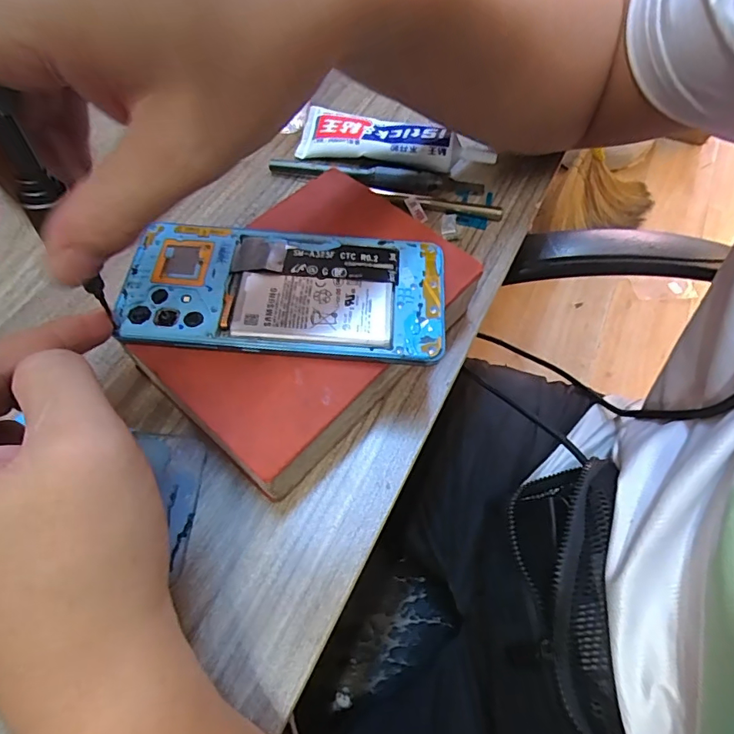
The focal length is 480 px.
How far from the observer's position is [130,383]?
0.260 metres

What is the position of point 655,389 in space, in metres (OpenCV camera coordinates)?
(0.202, 0.016, 0.334)

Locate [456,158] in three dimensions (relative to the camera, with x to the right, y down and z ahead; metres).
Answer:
(0.063, -0.147, 0.336)

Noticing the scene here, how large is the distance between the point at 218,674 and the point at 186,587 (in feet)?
0.124

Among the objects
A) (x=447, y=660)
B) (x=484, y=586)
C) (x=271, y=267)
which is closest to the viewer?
(x=271, y=267)

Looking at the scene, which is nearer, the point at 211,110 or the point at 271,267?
the point at 211,110

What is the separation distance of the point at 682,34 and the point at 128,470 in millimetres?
320

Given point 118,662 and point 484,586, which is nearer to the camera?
point 118,662

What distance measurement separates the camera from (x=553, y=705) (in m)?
0.274

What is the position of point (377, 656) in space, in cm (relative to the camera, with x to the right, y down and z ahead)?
(0.9, 25.9, 42.7)

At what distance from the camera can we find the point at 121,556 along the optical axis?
144 mm

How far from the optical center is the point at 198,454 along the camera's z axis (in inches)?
9.57

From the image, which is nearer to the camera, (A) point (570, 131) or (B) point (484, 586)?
(A) point (570, 131)

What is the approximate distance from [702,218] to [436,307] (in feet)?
4.922

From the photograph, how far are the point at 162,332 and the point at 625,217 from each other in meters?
1.501

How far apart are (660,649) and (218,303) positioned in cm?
28.2

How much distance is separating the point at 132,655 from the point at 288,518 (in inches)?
3.67

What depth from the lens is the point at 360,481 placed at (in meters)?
0.240

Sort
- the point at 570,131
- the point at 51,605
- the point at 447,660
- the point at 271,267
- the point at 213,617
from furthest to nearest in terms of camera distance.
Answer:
the point at 447,660, the point at 570,131, the point at 271,267, the point at 213,617, the point at 51,605

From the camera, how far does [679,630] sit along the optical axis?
24.3 centimetres

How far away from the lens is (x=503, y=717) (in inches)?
11.53

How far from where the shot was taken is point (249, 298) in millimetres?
233

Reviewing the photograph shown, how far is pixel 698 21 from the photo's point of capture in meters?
0.234
